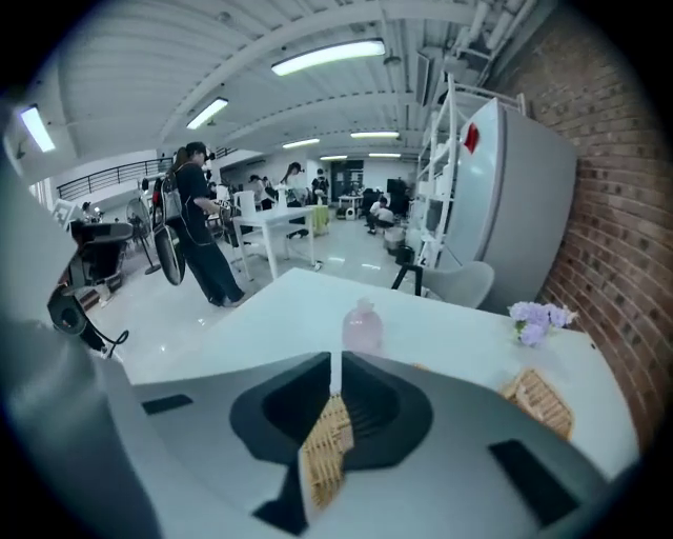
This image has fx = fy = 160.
Is it the point at (320,153) or the point at (424,353) that's closer to the camera? Return JSON.

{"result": "point at (424,353)"}

Is it the point at (243,358) or the point at (367,198) that's closer to the camera? Return JSON.

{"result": "point at (243,358)"}

Is it the point at (453,321) or the pink bottle at (362,324) that's closer to the camera? Return JSON.

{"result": "pink bottle at (362,324)"}

Is it the point at (361,321) or the point at (389,134) that's closer to the camera? Return JSON.

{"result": "point at (361,321)"}

So how far is the point at (424,353) from the pink bottle at (362,324)? I need it in inches. No need to be exact. Return JSON.

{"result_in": 6}

